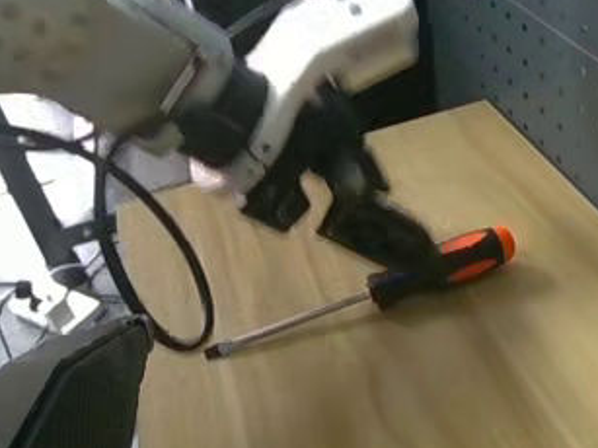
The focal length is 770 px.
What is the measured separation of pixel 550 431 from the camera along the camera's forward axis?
1.081 ft

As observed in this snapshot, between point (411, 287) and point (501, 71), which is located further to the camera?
point (501, 71)

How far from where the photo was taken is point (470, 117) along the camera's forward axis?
0.574 metres

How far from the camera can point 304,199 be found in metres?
0.384

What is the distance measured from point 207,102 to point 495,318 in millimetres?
186

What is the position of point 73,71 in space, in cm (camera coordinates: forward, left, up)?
(30.0, 8.5, 5.8)

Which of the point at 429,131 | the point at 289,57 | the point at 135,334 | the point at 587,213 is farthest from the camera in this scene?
the point at 429,131

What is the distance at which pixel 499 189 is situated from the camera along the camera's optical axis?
49.0cm

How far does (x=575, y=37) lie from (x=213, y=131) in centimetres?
22.7

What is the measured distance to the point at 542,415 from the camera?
33.8 centimetres

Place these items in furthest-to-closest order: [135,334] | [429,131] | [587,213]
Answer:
[429,131], [587,213], [135,334]

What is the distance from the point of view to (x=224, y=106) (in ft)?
1.096

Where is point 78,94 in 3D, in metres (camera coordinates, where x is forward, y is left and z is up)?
(0.309, 0.086, 0.050)

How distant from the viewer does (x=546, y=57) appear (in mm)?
477

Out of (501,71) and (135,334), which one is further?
(501,71)

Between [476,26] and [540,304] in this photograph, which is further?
[476,26]

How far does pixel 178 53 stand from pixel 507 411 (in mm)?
214

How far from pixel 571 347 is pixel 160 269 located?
0.258 meters

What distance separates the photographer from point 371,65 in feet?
1.165

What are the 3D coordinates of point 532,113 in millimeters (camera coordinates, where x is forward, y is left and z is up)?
(517, -159, 75)

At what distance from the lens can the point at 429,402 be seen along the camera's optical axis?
35.9 centimetres

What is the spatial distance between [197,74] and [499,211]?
0.750 ft

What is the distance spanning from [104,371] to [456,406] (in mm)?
289
